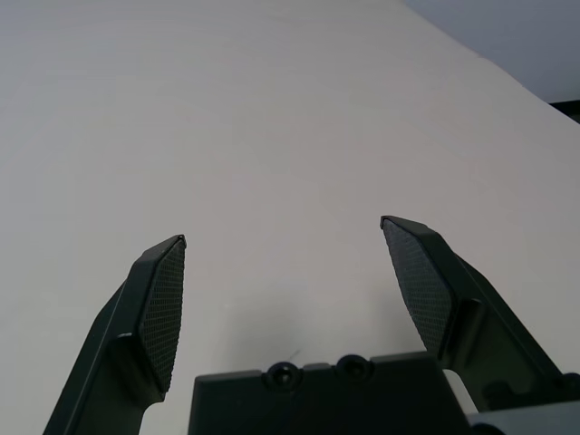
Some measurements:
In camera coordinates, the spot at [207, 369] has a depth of 0.19 m.
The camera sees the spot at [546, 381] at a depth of 0.06 m.
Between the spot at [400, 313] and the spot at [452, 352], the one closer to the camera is the spot at [452, 352].
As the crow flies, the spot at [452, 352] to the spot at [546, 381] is 0.03 m.
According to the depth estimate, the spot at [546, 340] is 0.20 m from the camera.
